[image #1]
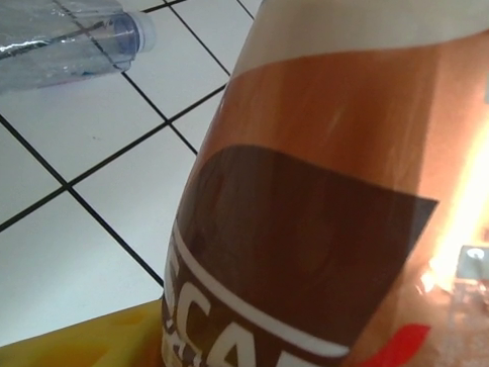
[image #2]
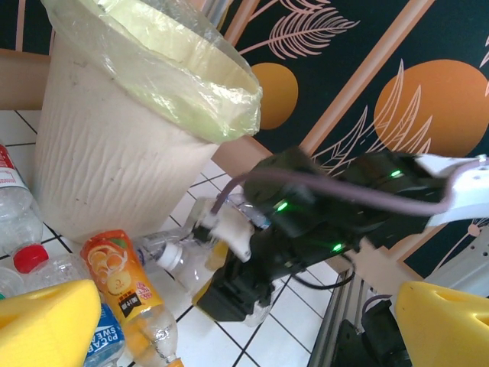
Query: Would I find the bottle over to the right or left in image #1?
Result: left
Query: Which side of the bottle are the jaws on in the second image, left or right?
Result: right
